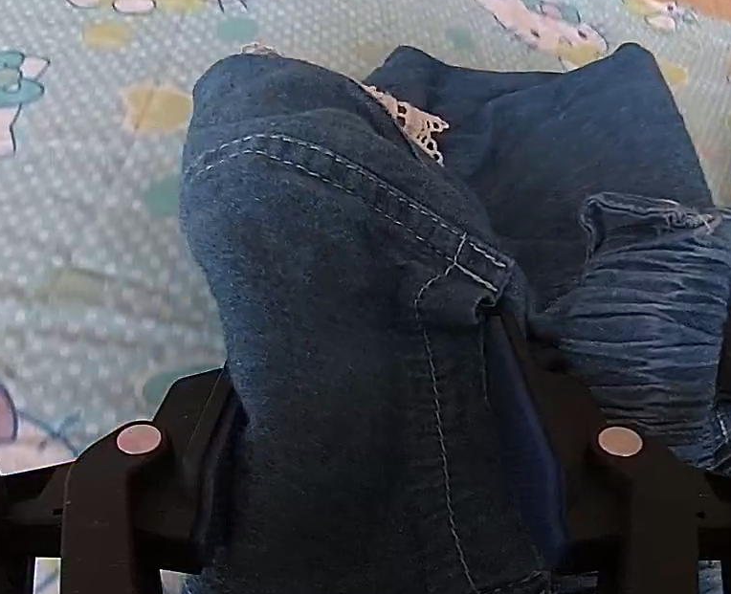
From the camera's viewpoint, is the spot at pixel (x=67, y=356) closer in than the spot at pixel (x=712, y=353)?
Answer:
nope
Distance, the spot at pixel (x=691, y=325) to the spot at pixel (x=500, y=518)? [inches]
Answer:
2 inches
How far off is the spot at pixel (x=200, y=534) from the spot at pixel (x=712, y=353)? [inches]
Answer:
4 inches
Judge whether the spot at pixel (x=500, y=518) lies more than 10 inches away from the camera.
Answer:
nope
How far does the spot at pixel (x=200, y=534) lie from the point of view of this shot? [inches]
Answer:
3 inches
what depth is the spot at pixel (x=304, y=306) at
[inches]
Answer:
4 inches
